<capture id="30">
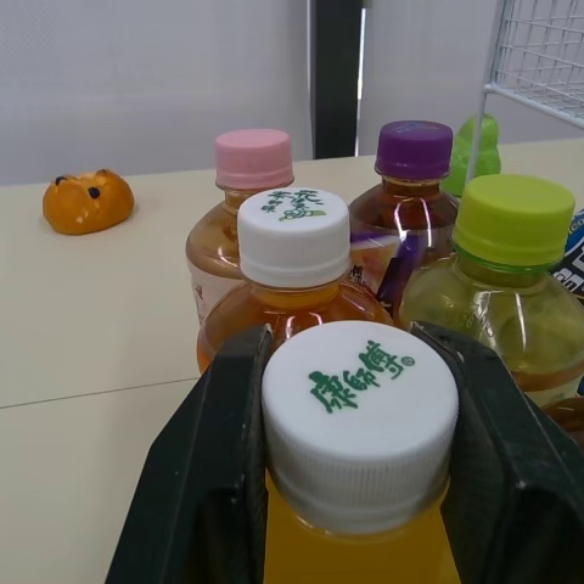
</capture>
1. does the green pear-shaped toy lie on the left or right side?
right
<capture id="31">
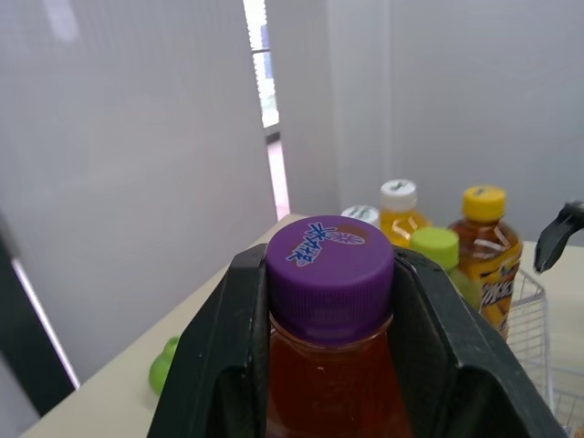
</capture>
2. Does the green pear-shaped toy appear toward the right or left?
left
